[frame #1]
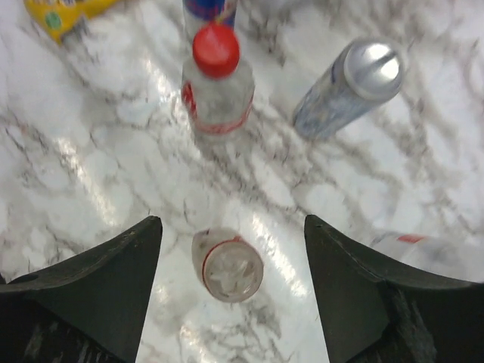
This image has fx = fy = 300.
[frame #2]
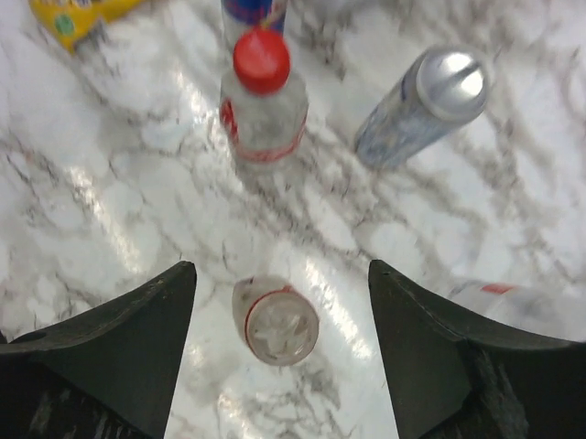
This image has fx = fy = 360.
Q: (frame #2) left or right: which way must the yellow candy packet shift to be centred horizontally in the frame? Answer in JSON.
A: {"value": "right"}
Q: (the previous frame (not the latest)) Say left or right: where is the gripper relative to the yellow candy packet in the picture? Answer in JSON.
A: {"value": "right"}
